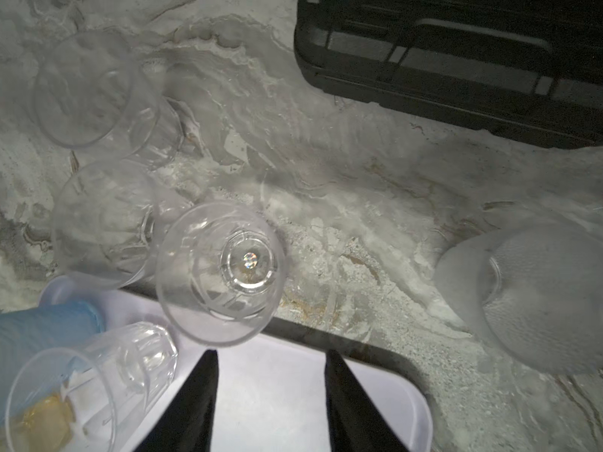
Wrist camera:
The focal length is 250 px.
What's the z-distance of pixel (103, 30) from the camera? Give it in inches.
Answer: About 10.3 in.
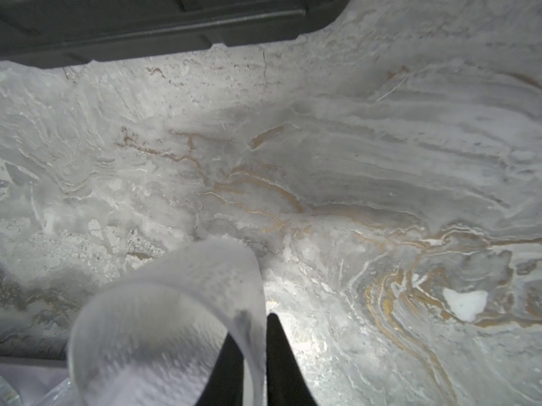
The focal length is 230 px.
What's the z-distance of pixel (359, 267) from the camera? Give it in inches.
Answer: About 5.7 in.
